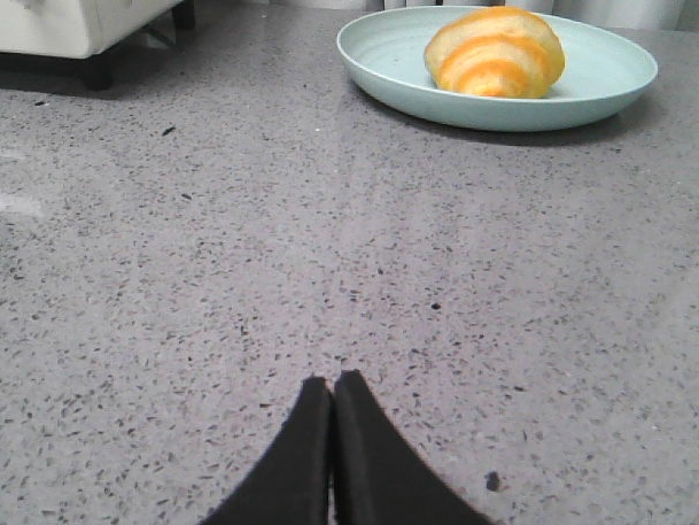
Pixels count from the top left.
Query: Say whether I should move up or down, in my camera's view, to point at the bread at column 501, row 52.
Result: up
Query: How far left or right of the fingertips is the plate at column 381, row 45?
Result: 1.5in right
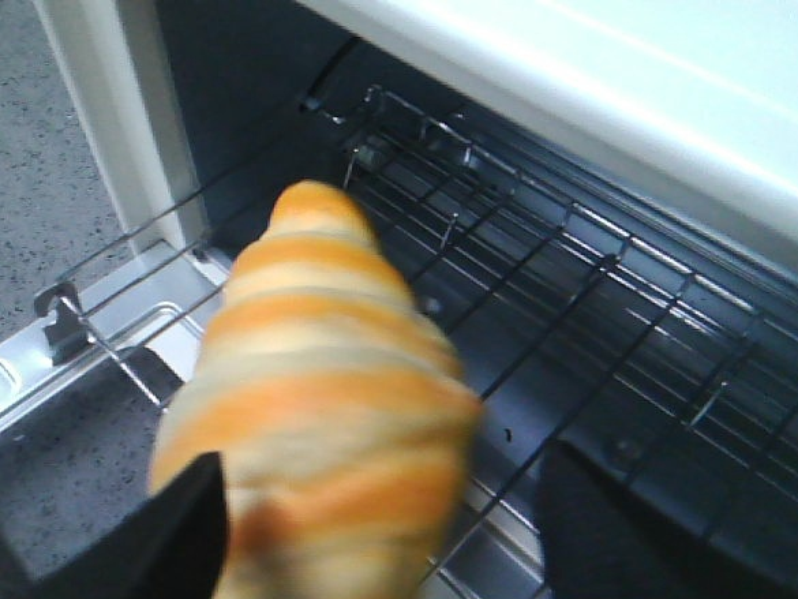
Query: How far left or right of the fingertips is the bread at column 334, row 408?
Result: 0.5in left
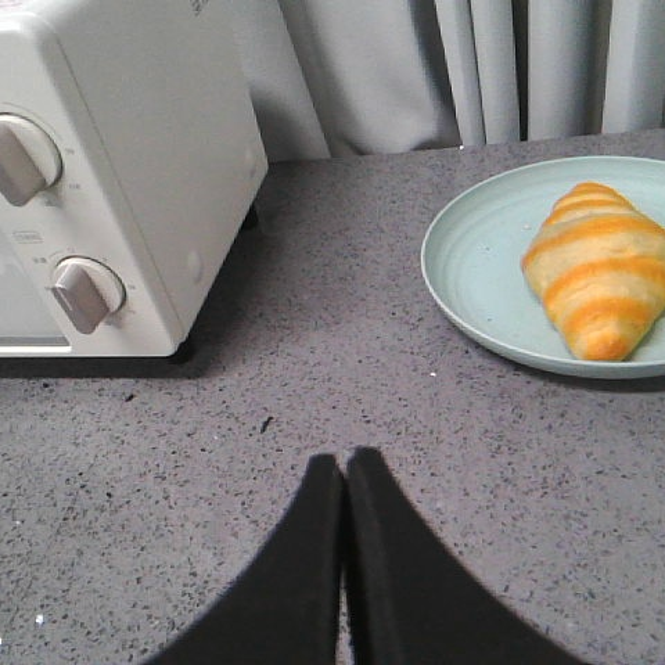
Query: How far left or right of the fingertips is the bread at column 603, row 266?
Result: 5.2in right
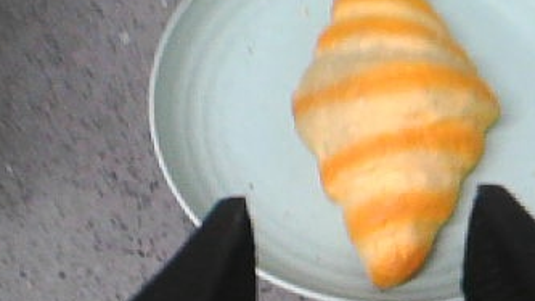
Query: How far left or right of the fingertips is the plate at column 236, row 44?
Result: 2.3in left
